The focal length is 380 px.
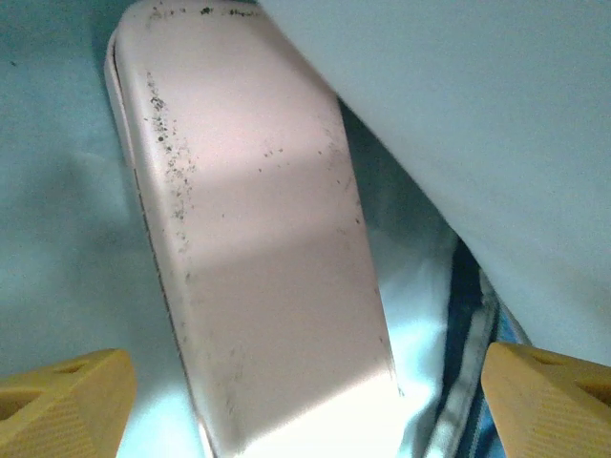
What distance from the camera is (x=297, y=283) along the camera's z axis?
111mm

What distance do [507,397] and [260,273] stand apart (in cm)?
6.7

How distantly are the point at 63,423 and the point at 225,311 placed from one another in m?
0.041

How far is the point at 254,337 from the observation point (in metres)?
0.103

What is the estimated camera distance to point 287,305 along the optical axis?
10.9 cm

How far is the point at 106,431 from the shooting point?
0.274ft

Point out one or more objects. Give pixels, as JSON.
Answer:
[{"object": "pink pencil case", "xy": [258, 239]}]

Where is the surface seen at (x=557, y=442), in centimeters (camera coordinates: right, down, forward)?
(4.7, 3.9, 6.9)

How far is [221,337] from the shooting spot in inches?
3.86

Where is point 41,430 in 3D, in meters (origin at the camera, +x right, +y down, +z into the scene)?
(-0.045, 0.035, 0.064)

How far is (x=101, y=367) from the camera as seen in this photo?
82mm

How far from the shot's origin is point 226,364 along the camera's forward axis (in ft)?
0.323

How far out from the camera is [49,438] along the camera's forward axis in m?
0.066

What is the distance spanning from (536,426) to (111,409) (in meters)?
0.092

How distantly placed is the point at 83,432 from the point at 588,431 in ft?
0.305
